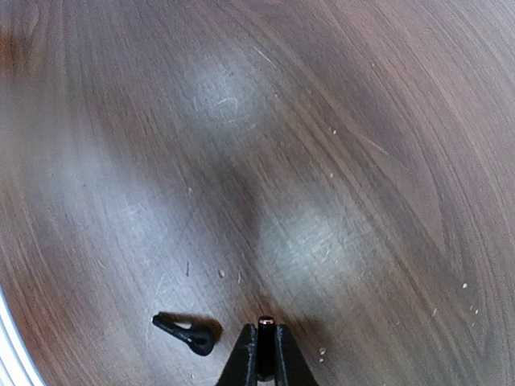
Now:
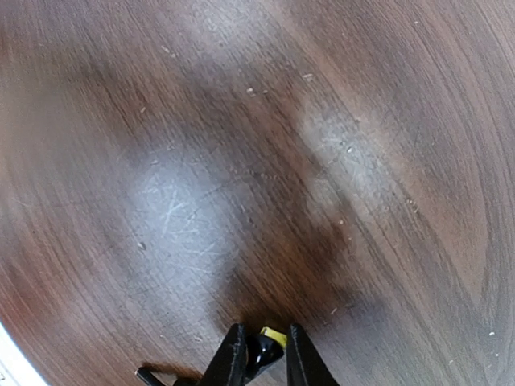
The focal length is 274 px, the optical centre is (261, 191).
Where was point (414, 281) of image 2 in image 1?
[388, 224]
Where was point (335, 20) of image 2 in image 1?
[326, 63]
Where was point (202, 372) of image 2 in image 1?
[218, 316]
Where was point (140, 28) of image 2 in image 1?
[208, 55]
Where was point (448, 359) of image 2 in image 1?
[432, 309]
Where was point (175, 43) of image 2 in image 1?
[231, 67]
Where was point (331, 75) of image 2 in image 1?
[323, 91]
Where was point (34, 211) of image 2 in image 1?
[91, 168]
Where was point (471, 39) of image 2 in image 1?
[409, 74]
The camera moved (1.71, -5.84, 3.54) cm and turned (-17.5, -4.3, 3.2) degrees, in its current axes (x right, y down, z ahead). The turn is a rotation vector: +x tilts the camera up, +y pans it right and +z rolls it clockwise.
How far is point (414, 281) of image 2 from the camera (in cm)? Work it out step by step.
Match in image 1: (388, 224)
Lens distortion: too large to triangulate
Depth by eye ≈ 8.5 cm
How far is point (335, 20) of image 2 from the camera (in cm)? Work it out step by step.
Match in image 1: (326, 63)
Lens distortion: too large to triangulate
Depth by eye ≈ 7.3 cm
